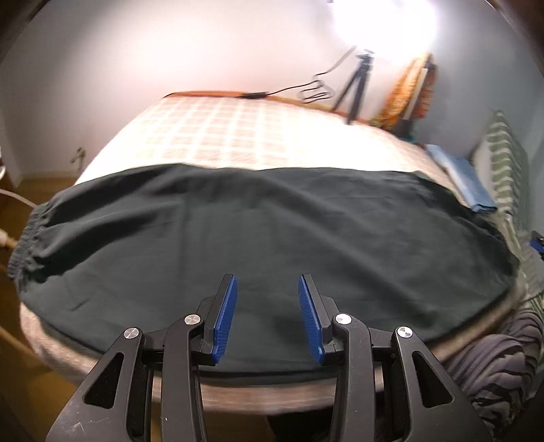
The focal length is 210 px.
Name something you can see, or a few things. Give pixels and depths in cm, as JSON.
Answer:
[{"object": "dark green-black pants", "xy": [258, 231], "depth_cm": 18.5}, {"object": "checked bed", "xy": [238, 135], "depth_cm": 29.1}]

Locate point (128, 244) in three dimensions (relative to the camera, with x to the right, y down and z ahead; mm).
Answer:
(-119, 15, 151)

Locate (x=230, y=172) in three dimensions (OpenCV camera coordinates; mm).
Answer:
(-43, -60, 223)

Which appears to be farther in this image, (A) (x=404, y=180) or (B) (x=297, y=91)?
(B) (x=297, y=91)

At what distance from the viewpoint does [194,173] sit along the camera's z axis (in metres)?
0.214

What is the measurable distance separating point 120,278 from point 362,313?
0.637 ft

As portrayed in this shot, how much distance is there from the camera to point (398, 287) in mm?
169

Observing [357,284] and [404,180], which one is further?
[404,180]

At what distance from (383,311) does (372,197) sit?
15.5 centimetres

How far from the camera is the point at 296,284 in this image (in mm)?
157

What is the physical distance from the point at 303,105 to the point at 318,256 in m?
0.411

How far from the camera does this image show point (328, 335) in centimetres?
6.6

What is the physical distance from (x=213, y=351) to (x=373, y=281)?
15.5 cm

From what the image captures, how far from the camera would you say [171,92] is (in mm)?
438

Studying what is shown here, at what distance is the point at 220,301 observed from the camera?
85 millimetres

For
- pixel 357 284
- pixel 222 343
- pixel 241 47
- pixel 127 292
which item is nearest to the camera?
pixel 222 343

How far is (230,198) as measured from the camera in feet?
0.668

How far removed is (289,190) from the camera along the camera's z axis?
224mm
